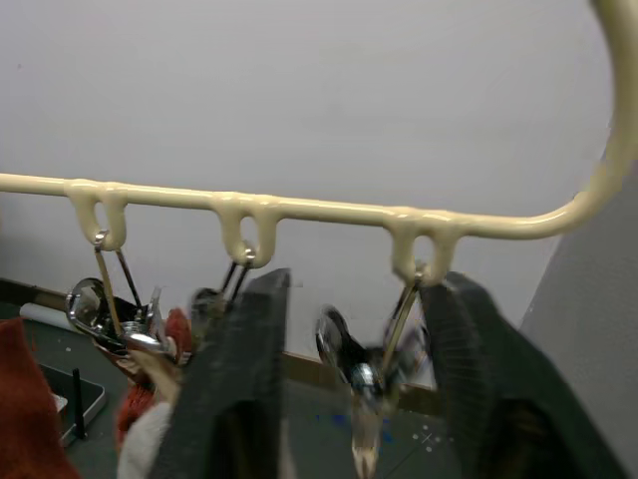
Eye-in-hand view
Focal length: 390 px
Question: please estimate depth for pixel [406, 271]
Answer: That's 101 mm.

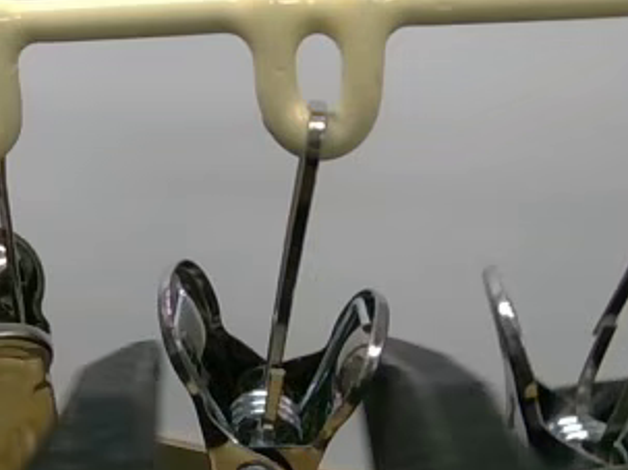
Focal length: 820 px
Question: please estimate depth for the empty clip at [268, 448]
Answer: That's 112 mm.

